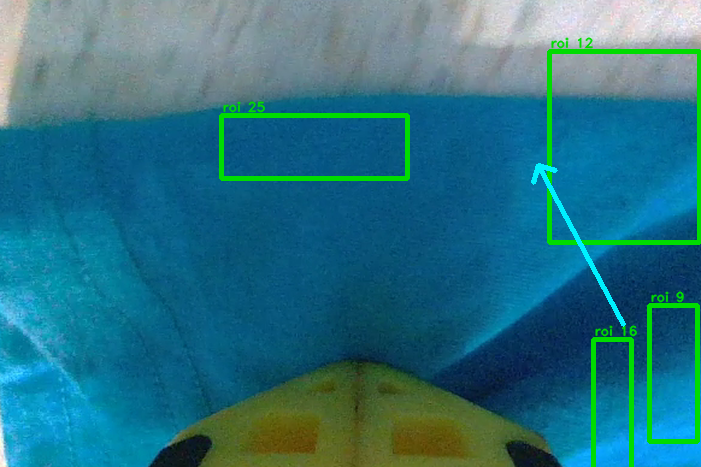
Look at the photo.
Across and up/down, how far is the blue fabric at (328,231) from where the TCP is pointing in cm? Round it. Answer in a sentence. Move 1 centimeter to the left and 3 centimeters up.
